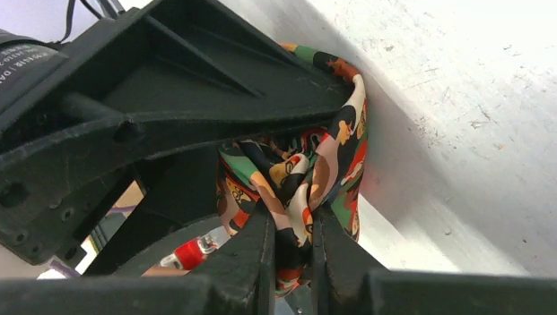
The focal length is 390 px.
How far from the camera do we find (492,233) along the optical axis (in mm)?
122

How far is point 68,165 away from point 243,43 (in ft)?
0.25

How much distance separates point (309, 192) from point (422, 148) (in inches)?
1.69

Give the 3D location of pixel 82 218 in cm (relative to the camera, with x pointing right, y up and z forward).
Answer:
(-7.7, -2.4, 15.9)

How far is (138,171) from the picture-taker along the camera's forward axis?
6.99 inches

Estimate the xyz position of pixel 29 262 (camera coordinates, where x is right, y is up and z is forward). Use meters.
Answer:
(-0.091, -0.039, 0.147)

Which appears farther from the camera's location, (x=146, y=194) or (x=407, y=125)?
(x=146, y=194)

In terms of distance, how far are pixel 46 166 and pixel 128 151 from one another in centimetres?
2.2

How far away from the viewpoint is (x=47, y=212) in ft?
0.46

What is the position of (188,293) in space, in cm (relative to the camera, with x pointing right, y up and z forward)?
(-0.8, -1.2, 3.6)

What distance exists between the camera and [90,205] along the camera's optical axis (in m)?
0.16

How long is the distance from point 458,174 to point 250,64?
0.274 feet

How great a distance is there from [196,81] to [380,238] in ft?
0.39

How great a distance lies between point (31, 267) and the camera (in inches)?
5.99

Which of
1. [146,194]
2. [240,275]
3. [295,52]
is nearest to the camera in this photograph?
[240,275]

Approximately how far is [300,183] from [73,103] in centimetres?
7.3

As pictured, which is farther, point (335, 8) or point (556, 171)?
point (335, 8)

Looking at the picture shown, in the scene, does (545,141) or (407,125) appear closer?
(545,141)

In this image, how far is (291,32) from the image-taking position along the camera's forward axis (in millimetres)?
173

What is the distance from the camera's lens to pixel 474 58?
98 mm

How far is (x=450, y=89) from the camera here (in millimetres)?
110

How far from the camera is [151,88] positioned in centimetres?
13.7

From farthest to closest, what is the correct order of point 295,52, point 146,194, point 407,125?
point 146,194
point 295,52
point 407,125
